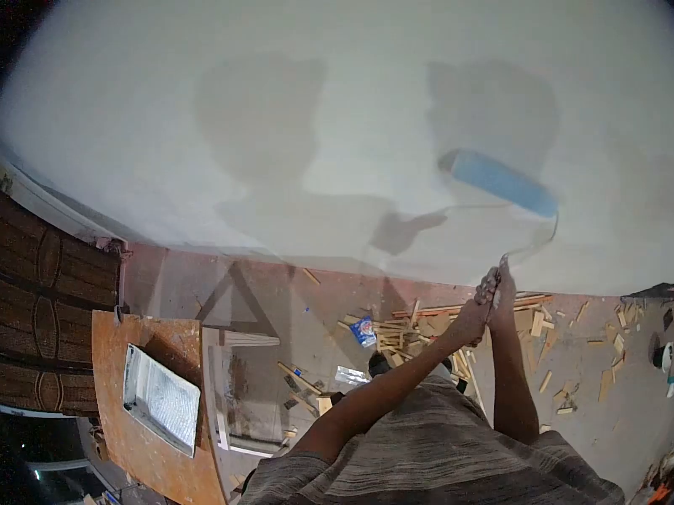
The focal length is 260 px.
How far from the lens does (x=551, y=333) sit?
122.4 cm

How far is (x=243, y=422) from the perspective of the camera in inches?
50.84

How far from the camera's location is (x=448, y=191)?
0.541 m

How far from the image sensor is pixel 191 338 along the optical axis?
2.284 ft

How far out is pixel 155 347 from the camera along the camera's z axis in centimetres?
69.7

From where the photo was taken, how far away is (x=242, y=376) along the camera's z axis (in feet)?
4.611

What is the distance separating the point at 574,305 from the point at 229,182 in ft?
7.195

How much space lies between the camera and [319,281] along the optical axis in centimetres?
153.1

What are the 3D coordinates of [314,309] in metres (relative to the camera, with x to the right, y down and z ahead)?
(-0.134, 0.337, 1.501)

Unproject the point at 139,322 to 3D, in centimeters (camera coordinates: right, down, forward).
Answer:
(-76.3, 25.9, 74.7)

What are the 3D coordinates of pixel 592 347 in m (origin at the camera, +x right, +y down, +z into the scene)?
(2.030, 0.782, 1.177)

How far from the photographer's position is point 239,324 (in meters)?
1.570

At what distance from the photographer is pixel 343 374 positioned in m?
1.360

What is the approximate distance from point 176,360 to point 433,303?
1323 mm
